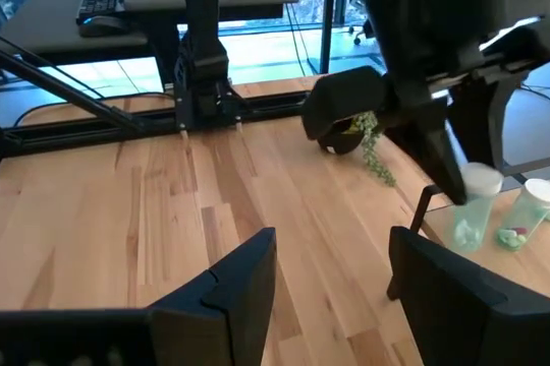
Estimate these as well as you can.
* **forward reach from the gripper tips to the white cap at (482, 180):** 10.8 cm
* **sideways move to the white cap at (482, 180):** right by 10.5 cm
